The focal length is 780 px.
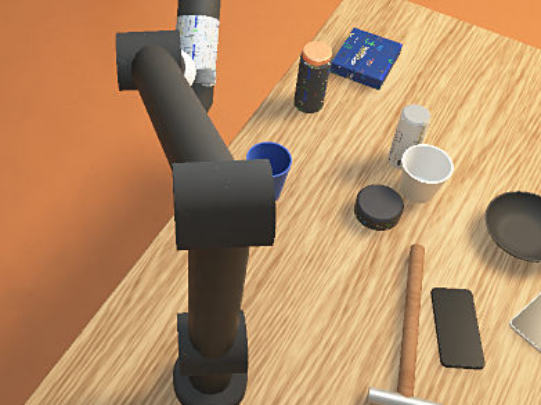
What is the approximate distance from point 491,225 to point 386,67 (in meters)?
0.411

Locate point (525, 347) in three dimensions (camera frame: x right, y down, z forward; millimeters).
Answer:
(408, 233, 1330)

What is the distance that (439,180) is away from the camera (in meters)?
1.482

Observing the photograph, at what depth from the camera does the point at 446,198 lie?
4.910ft

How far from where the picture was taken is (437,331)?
4.343ft

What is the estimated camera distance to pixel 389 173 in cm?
152.1

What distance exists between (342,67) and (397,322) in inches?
22.72

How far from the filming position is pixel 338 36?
1740 millimetres

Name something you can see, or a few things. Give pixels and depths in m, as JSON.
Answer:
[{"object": "phone", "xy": [457, 328], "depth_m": 1.330}, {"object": "can", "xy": [408, 132], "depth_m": 1.439}]

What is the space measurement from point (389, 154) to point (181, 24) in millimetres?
479

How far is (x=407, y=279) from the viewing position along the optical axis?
4.490 feet

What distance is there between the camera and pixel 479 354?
4.284 ft

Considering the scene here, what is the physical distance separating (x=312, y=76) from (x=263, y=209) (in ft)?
2.645

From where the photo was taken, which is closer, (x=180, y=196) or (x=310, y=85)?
(x=180, y=196)

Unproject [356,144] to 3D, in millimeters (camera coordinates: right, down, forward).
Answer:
(167, -116, 1558)

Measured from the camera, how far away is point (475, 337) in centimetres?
132.2
